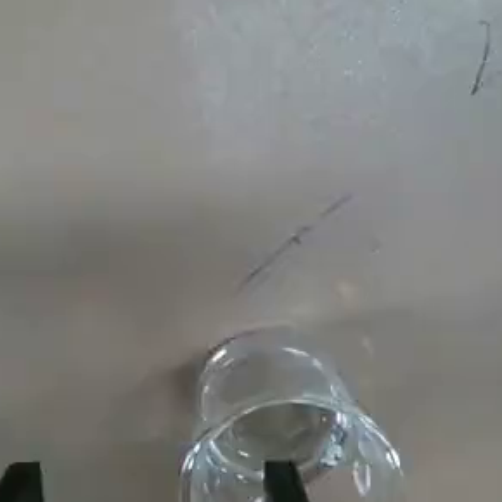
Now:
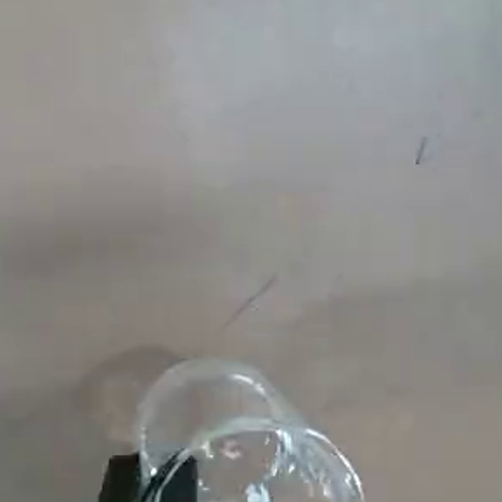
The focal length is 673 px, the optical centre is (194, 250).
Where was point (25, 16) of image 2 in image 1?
out of view
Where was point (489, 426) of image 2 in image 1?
out of view
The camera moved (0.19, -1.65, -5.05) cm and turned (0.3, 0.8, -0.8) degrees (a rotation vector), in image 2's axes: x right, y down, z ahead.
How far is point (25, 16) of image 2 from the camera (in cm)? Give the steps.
Same point in image 1: out of view, so can't triangulate
Depth ≈ 23.4 cm
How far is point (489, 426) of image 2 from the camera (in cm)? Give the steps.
Same point in image 1: out of view, so can't triangulate
Depth ≈ 25.5 cm
